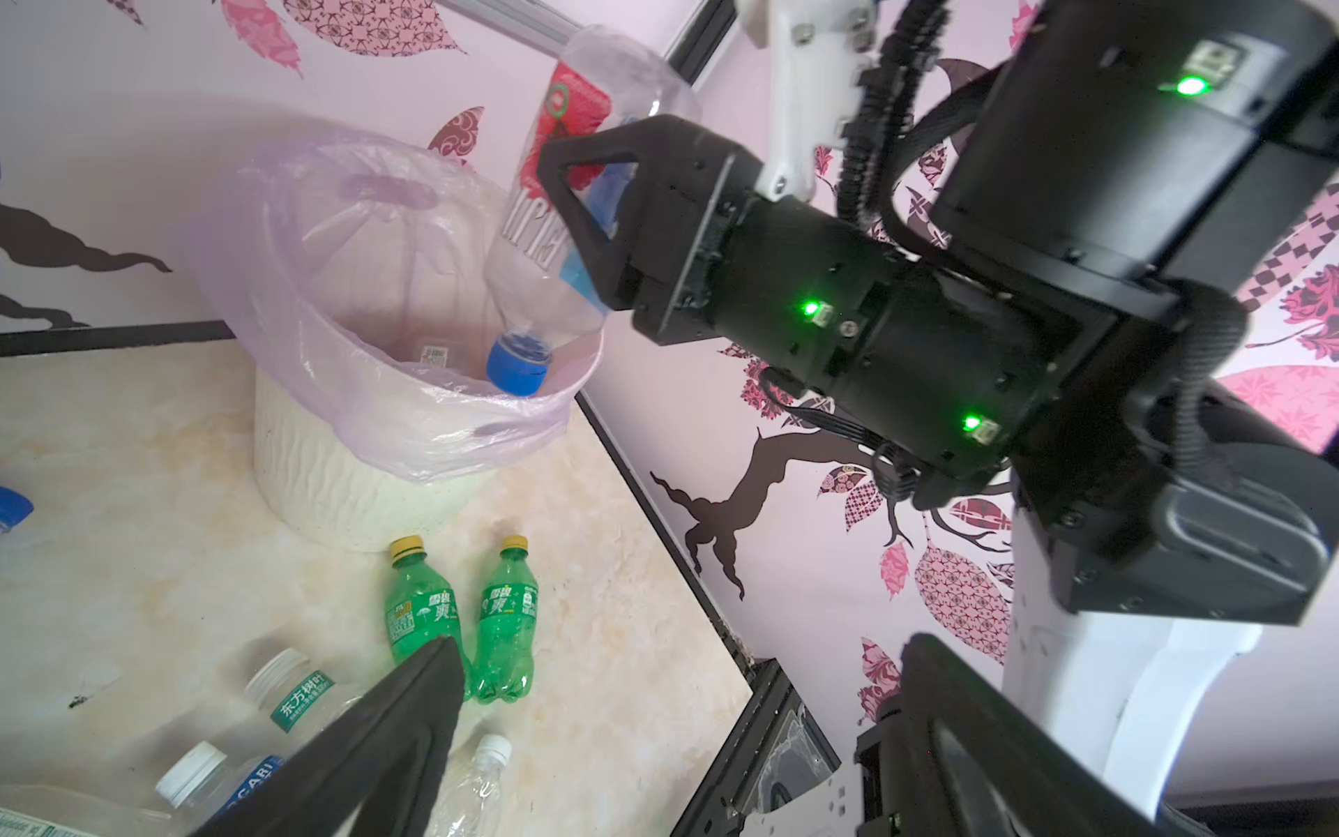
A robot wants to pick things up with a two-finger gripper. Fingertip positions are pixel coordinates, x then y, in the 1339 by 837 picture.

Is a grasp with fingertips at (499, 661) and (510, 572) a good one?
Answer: No

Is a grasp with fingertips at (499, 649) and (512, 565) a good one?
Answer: No

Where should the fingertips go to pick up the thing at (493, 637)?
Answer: [[467, 618], [539, 621]]

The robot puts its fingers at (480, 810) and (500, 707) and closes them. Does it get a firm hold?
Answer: No

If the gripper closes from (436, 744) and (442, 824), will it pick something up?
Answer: No

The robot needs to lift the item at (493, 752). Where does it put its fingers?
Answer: [[483, 725], [492, 798]]

